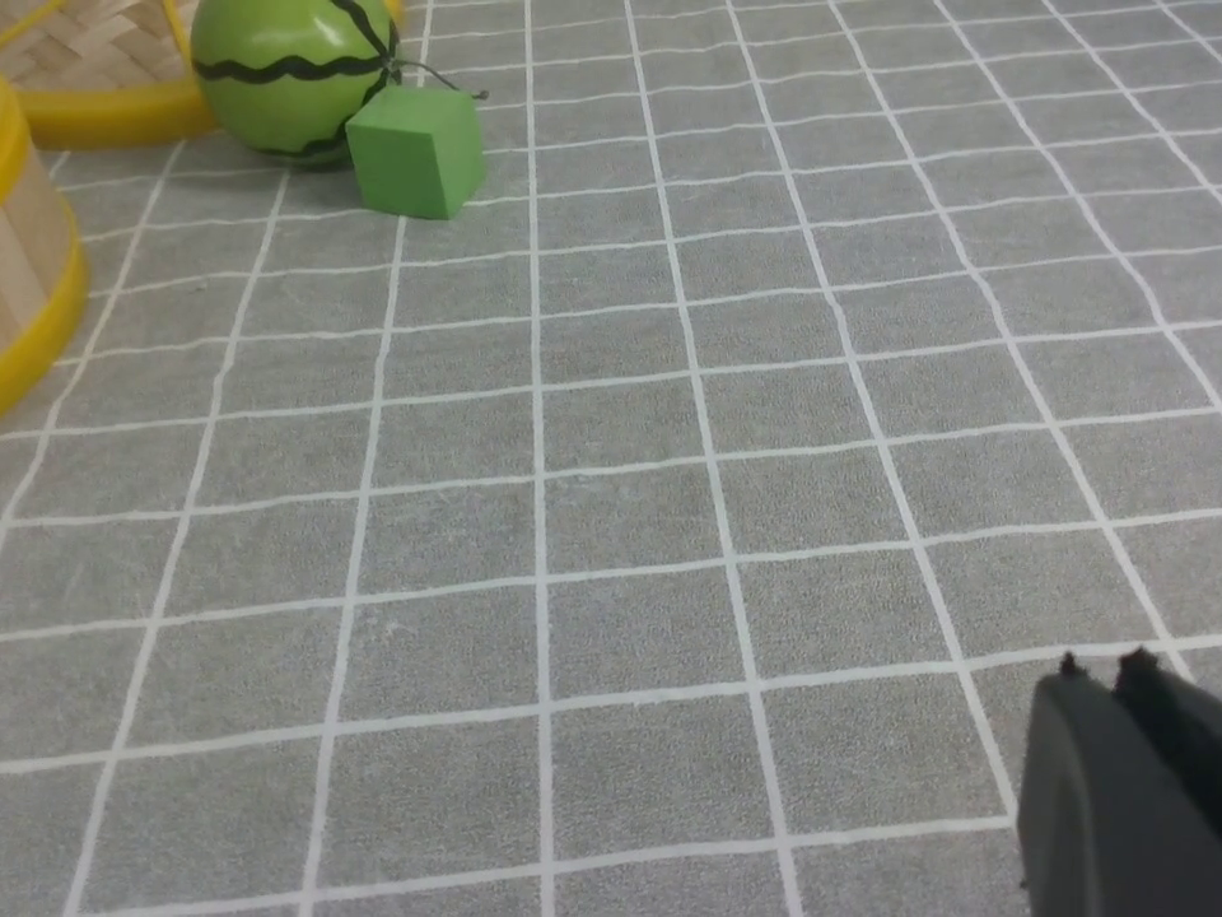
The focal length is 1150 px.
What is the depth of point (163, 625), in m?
0.29
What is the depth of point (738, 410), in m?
0.34
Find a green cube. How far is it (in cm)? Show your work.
Position in the image: (411, 131)
Edge pixels: (350, 152), (483, 152)
Apparent size = 483 − 350 = 133 px
True size ≈ 4.8 cm
Distance from the camera = focal length × true size ÷ apparent size = 1150 × 4.8 ÷ 133 = 41.5 cm
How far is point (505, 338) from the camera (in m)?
0.37
